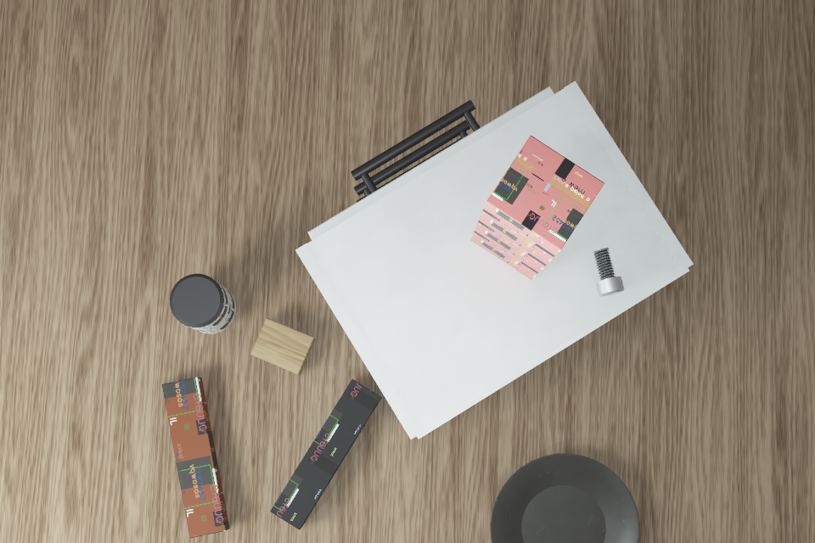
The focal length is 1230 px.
How far does the camera sit from the block near x=283, y=346 (metres)? A rough figure will do. Number only.
1.6
Depth reading at the can near x=202, y=304 (metres)? A rough figure will do. Number only.
1.5
Check which of the spot at pixel x=566, y=261 and the spot at pixel x=306, y=461 is farther from the camera.
spot at pixel x=306, y=461
How far is the box near x=195, y=457 from where the picture was taken (metres)? A rough figure will do. Number only.
1.6
Say the depth of the spot at pixel x=545, y=473. Use metres. A rough figure will do. Number only.
1.6
